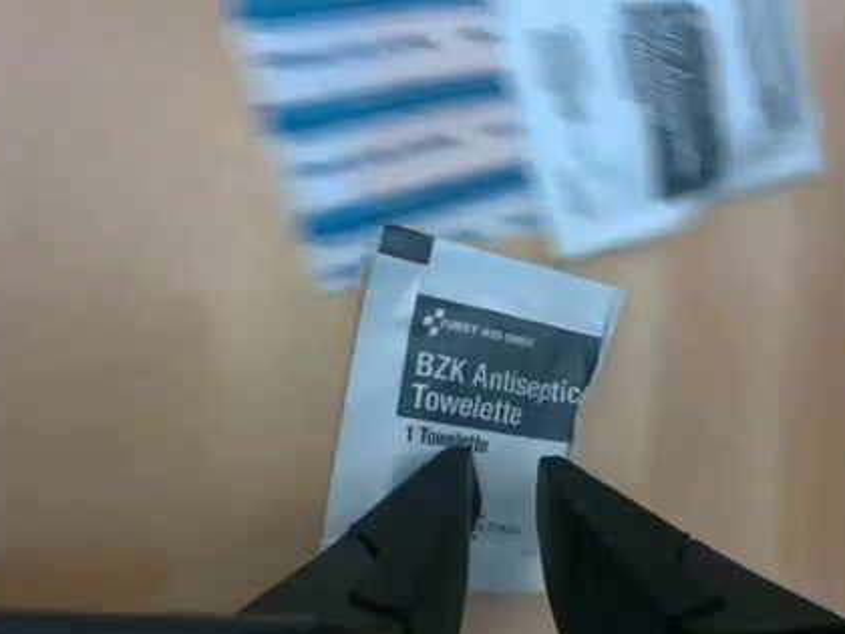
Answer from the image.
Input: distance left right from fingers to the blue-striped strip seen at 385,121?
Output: left 1.7 centimeters
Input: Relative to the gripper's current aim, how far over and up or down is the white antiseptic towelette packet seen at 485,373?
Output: left 0.1 centimeters; up 1.9 centimeters
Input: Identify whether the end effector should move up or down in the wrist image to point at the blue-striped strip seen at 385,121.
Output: up
